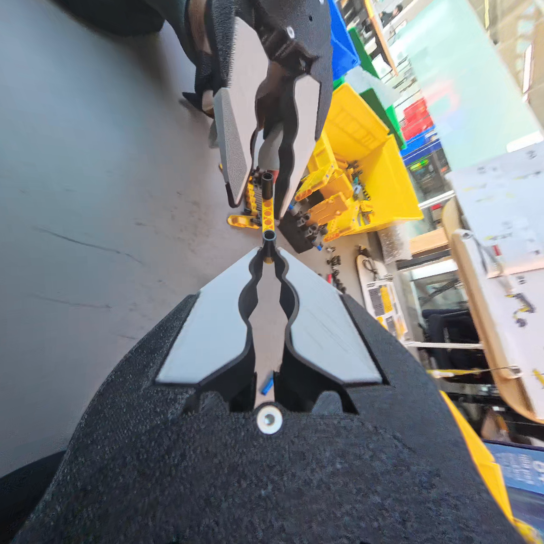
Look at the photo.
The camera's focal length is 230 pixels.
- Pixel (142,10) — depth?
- 8.2 inches
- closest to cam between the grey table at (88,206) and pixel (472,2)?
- the grey table at (88,206)
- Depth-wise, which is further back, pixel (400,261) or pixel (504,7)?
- pixel (504,7)
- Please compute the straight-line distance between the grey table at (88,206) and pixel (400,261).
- 89.0 inches
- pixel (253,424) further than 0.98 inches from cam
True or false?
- true
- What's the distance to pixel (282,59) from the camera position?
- 6.4 inches
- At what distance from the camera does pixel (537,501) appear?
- 14.3 inches
